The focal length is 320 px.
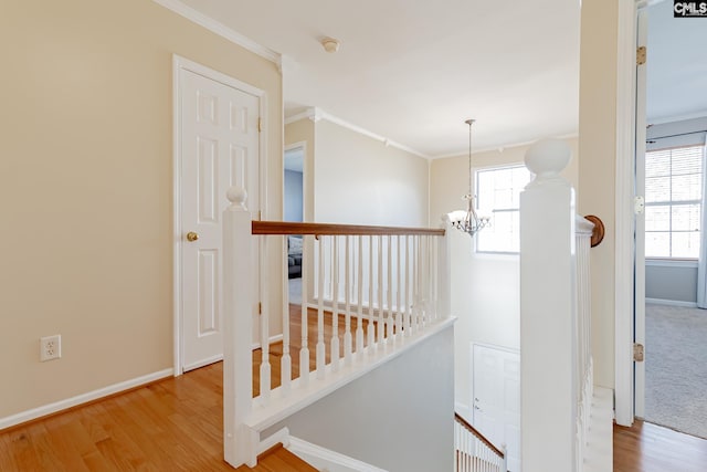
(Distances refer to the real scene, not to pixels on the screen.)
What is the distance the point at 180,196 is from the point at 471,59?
2.59 meters

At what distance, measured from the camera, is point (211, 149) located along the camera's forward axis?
229 cm

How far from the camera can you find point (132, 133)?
1923 mm

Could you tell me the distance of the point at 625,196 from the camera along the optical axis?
4.91 ft

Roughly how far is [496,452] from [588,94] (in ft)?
12.6

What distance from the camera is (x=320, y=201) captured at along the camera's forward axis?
4.10 metres

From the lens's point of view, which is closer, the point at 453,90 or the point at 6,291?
the point at 6,291

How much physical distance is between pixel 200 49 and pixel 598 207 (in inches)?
103

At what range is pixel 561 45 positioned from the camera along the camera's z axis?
8.39ft

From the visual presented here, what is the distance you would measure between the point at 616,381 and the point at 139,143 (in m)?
2.84

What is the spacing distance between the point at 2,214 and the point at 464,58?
10.6ft

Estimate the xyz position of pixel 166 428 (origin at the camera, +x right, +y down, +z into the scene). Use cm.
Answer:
(-90, 93, 155)

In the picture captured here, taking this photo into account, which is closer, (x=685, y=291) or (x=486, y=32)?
(x=486, y=32)

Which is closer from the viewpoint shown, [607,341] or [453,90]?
[607,341]

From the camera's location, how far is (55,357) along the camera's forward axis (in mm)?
1659

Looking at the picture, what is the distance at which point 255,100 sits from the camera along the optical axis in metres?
2.58

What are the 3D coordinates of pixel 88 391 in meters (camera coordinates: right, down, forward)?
(-1.45, 0.85, 1.77)

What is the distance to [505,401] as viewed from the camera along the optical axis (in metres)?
5.05

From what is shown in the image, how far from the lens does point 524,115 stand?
13.5 feet

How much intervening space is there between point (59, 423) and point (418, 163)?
5669 mm

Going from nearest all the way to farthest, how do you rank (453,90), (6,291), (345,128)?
(6,291)
(453,90)
(345,128)

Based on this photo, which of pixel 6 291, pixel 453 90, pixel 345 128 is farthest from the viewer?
pixel 345 128

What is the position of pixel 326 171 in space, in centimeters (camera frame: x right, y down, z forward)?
(-35, -84, 421)
